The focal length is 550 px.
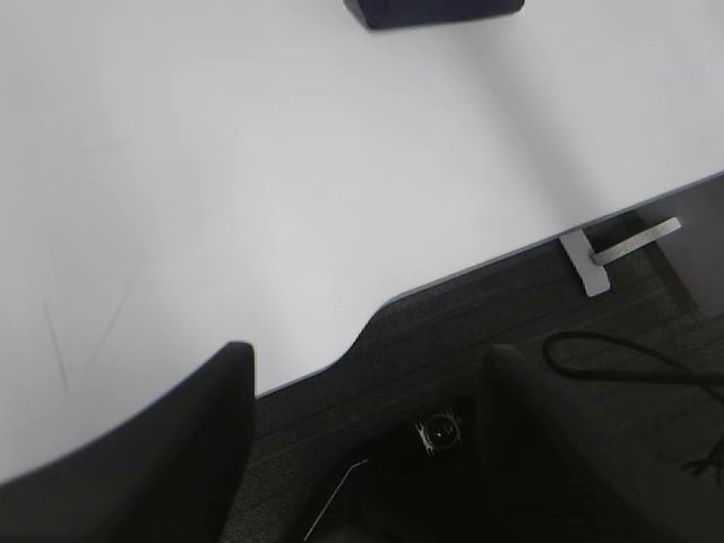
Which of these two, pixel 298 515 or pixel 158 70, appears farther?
pixel 298 515

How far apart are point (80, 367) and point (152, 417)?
0.241 meters

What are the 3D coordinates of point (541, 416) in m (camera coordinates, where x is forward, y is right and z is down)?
(0.091, 0.029, 0.027)

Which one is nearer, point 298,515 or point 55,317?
point 55,317

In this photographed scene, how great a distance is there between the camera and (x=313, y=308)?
0.326 meters

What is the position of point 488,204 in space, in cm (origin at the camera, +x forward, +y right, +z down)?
(37.0, 8.4, -3.2)

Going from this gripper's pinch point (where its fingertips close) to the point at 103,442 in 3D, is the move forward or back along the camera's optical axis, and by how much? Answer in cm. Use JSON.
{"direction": "back", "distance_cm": 4.2}

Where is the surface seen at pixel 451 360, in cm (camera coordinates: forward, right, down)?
(102.0, 16.5, 19.8)

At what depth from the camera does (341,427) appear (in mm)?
945

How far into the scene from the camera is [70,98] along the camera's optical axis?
0.351 m

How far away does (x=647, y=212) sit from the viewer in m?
1.143

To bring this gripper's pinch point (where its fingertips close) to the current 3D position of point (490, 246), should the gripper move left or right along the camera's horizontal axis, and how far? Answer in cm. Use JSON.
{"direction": "right", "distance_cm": 8.0}

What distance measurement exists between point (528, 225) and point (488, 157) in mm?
55

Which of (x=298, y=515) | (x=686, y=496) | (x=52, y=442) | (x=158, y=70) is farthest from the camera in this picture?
(x=298, y=515)

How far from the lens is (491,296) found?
1082mm

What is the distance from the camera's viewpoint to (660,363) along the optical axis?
42.91 inches

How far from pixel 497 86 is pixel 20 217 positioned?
32.2cm

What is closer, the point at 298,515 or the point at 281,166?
the point at 281,166

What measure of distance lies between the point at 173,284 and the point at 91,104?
132 mm

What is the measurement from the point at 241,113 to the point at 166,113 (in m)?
0.047

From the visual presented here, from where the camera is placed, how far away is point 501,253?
0.358 m

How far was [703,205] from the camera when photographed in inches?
40.55

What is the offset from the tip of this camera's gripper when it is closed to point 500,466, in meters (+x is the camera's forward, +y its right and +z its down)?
(-0.009, 0.025, 0.011)

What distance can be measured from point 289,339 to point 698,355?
106.7 centimetres

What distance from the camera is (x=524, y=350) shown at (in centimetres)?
105.3

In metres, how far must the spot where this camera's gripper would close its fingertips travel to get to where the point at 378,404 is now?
0.880

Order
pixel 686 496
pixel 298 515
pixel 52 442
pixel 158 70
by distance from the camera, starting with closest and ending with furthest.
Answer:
pixel 686 496
pixel 52 442
pixel 158 70
pixel 298 515
